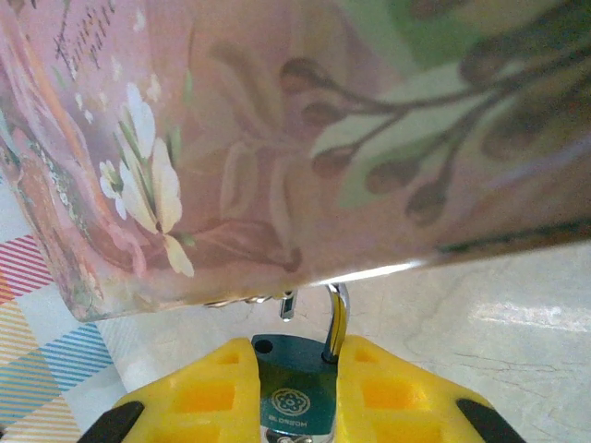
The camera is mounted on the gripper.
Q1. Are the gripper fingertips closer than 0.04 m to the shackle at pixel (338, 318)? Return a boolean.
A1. true

